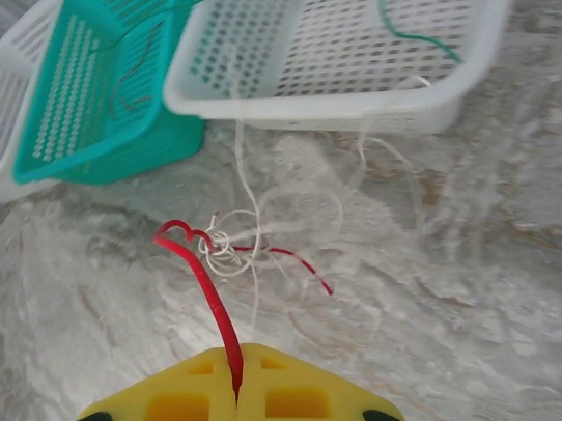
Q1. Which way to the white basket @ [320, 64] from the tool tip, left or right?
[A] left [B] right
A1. B

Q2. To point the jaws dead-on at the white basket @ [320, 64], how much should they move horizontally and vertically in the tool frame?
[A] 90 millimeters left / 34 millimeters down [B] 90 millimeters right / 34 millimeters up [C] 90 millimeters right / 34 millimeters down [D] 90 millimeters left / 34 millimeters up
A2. B

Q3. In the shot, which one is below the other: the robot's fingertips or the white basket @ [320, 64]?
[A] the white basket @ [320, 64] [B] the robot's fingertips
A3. B

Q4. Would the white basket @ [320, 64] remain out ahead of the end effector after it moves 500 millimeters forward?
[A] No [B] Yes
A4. A

